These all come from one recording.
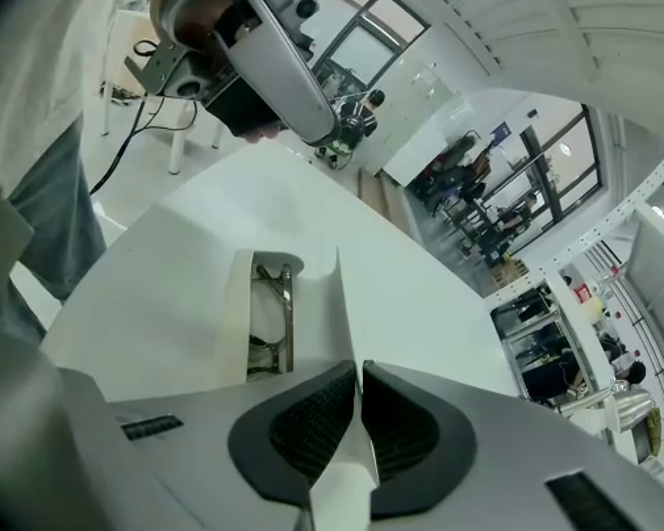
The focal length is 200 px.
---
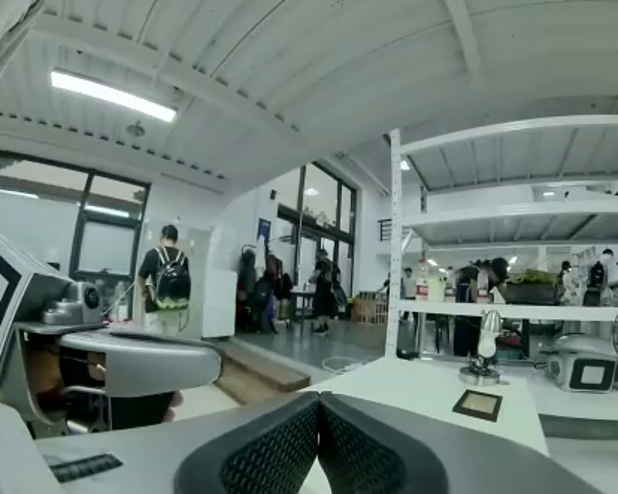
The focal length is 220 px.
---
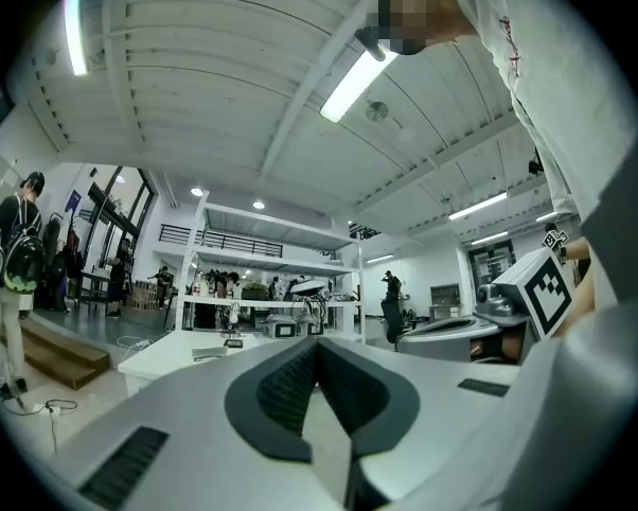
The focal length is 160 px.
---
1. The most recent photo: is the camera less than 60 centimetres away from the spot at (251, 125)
no
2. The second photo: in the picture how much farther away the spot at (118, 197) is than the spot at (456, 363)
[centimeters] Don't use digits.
one hundred eighty-eight centimetres
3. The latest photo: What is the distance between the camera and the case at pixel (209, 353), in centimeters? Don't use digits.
fifty-three centimetres
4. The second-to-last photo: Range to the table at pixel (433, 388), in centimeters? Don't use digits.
fifty-five centimetres
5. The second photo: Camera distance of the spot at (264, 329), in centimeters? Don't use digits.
three hundred sixty-six centimetres
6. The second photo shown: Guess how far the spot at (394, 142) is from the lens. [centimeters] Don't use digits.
one hundred eighteen centimetres
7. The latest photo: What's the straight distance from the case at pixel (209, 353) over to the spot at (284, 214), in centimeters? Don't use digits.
five hundred fifty centimetres
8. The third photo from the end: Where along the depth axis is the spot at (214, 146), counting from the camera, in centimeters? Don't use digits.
one hundred forty-two centimetres
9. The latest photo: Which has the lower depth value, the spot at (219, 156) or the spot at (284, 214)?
the spot at (219, 156)
